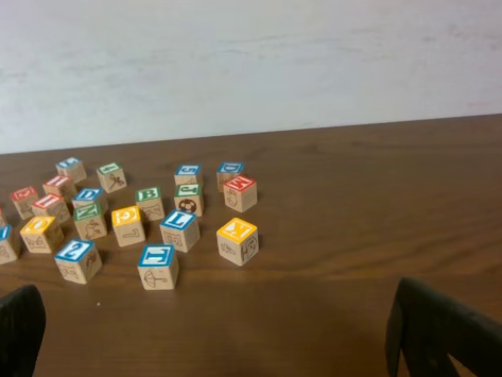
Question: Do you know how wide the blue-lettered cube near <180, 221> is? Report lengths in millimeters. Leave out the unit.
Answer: 40

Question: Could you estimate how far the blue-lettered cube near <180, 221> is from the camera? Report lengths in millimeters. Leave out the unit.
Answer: 360

